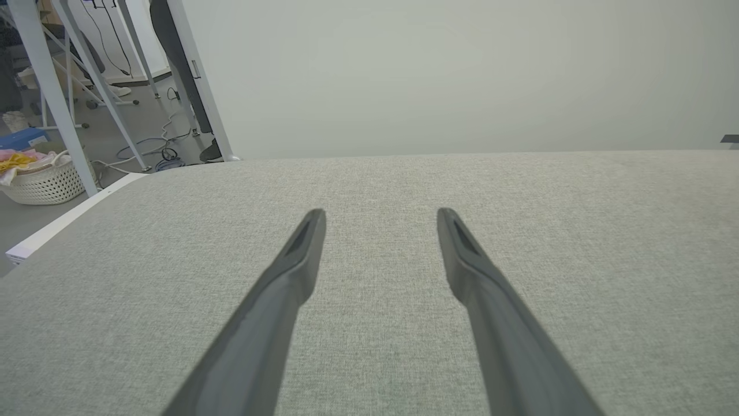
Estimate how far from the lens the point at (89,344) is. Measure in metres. 0.178 metres
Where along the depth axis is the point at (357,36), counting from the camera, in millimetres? 504 millimetres
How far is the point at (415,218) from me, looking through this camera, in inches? 10.2 inches
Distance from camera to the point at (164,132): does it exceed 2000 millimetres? no
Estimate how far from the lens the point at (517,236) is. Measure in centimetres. 23.4 centimetres
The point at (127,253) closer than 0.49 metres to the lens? yes
